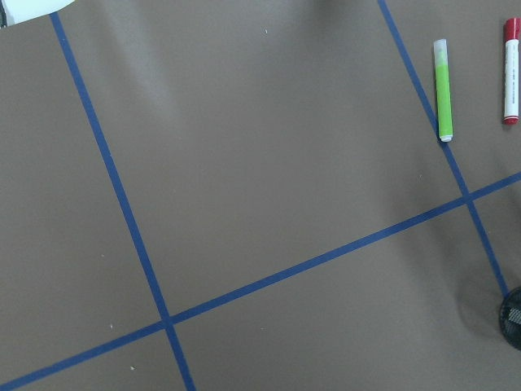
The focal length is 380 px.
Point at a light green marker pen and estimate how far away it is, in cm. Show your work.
Location: (440, 45)
Edge pixels: (440, 40), (446, 141)
Apparent span = sqrt((446 - 440)**2 + (141 - 40)**2) = 101 px
True span ~ 13.6 cm
Distance = focal length * true span / apparent span = 380 * 13.6 / 101 = 51.2 cm
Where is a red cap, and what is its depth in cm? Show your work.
Location: (513, 24)
Edge pixels: (512, 18), (512, 38)
Apparent span = 38 - 18 = 20 px
True span ~ 2.8 cm
Distance = focal length * true span / apparent span = 380 * 2.8 / 20 = 53.2 cm
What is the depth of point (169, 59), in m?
0.47
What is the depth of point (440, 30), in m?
0.51
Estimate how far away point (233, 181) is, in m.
0.46
